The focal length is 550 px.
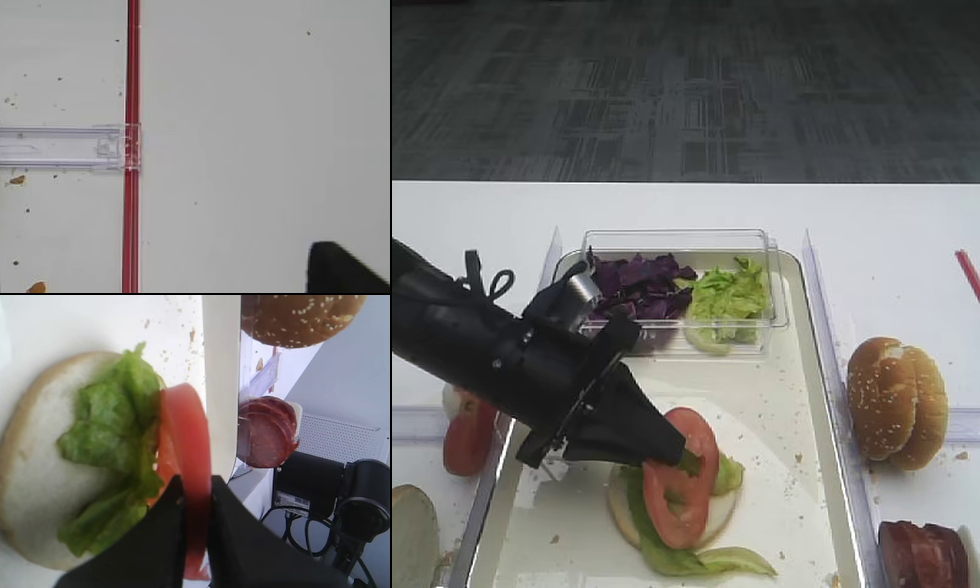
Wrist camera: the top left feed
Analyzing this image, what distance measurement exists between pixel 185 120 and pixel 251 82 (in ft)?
0.215

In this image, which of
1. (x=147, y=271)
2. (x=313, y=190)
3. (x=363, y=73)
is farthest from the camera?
(x=363, y=73)

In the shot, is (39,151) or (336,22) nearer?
(39,151)

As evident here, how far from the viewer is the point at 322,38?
0.469 meters

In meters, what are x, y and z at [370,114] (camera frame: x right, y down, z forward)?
(0.130, -0.024, 0.426)

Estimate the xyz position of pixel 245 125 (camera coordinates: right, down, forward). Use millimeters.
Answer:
(37, -15, 411)

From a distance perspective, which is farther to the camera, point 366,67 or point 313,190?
point 366,67

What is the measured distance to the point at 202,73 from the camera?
1.430 feet

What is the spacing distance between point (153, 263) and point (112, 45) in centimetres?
19.0

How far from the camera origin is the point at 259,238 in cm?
36.1

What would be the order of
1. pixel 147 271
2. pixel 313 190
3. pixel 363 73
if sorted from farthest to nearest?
pixel 363 73
pixel 313 190
pixel 147 271

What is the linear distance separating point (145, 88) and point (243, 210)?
0.122 metres

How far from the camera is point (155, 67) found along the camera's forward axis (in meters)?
0.435

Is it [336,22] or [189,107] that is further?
[336,22]

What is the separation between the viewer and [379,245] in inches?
14.42

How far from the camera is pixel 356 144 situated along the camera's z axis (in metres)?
0.410

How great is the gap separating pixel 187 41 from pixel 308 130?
12.3 cm

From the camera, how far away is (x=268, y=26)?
0.473 m

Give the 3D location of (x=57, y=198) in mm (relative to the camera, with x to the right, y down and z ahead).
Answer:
(-91, 35, 363)

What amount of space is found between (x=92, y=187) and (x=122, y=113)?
0.065m

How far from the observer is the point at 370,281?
10.0 centimetres

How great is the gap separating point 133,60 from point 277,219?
168 millimetres

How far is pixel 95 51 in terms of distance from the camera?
440 millimetres
